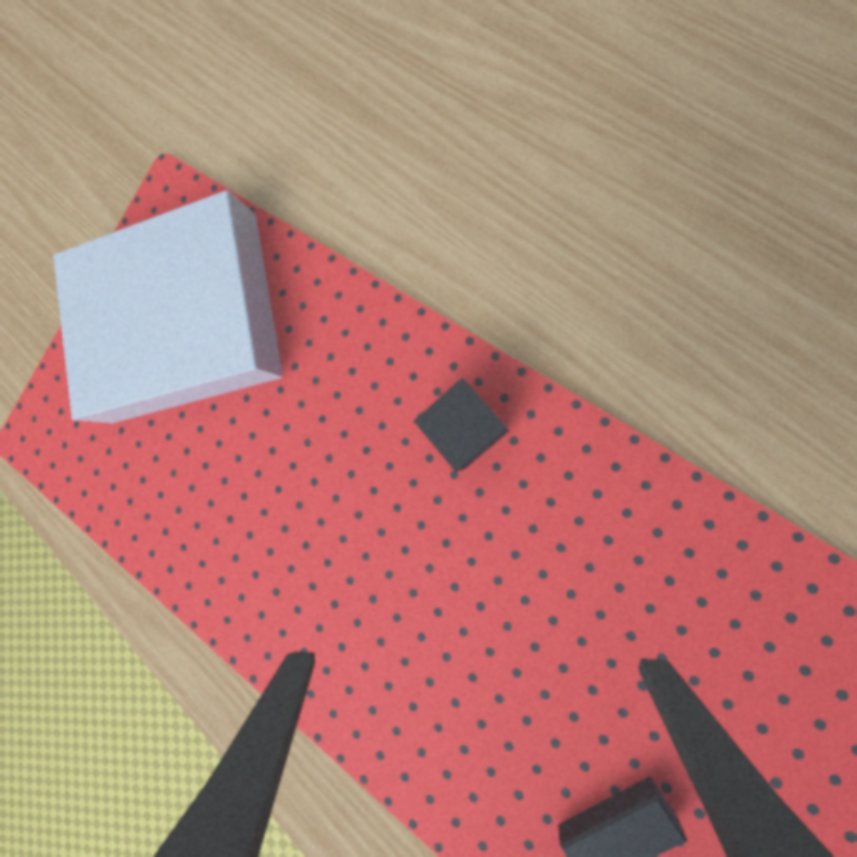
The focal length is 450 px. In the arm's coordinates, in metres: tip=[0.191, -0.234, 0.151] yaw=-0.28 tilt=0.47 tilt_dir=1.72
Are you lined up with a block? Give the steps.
Block: at (623, 825)
Going straight down, the gripper lands at: (507, 547)
Gap right in the picture ≈ 0.053 m
Gap up in the picture ≈ -0.118 m
Picture right, in the arm's axes = (cos(yaw), sin(yaw)) = (cos(-0.28), sin(-0.28)) = (0.961, -0.276)
Picture up, in the arm's axes = (-sin(yaw), cos(yaw)) = (0.276, 0.961)
Move = gap right · picture right + gap up · picture up = 0.053 · (0.961, -0.276) + (-0.118) · (0.276, 0.961) = (0.018, -0.128) m
Goal = tip + move = (0.191, -0.234) + (0.018, -0.128) = (0.209, -0.362) m
Distance to move = √(0.018² + (-0.128)²) = 0.129 m
Lined up (within 0.02 m)? 0.129 ≥ 0.02, so no
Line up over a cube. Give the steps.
Cube: at (461, 426)
Going straight down, the gripper lands at: (507, 547)
Gap right in the picture ≈ -0.020 m
Gap up in the picture ≈ 0.061 m
Picture right, in the arm's axes = (cos(yaw), sin(yaw)) = (cos(-0.28), sin(-0.28)) = (0.961, -0.276)
Picture up, in the arm's axes = (-sin(yaw), cos(yaw)) = (0.276, 0.961)
Move = gap right · picture right + gap up · picture up = -0.020 · (0.961, -0.276) + 0.061 · (0.276, 0.961) = (-0.002, 0.064) m
Goal = tip + move = (0.191, -0.234) + (-0.002, 0.064) = (0.189, -0.170) m
Distance to move = √((-0.002)² + 0.064²) = 0.064 m
Already lined up (within 0.02 m)? 0.064 ≥ 0.02, so no
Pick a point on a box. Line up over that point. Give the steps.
Box: at (166, 312)
Going straight down, the gripper lands at: (507, 547)
Gap right in the picture ≈ -0.192 m
Gap up in the picture ≈ 0.127 m
Picture right, in the arm's axes = (cos(yaw), sin(yaw)) = (cos(-0.28), sin(-0.28)) = (0.961, -0.276)
Picture up, in the arm's axes = (-sin(yaw), cos(yaw)) = (0.276, 0.961)
Move = gap right · picture right + gap up · picture up = -0.192 · (0.961, -0.276) + 0.127 · (0.276, 0.961) = (-0.149, 0.175) m
Goal = tip + move = (0.191, -0.234) + (-0.149, 0.175) = (0.042, -0.059) m
Distance to move = √((-0.149)² + 0.175²) = 0.230 m
Already lined up (within 0.02 m)? 0.230 ≥ 0.02, so no
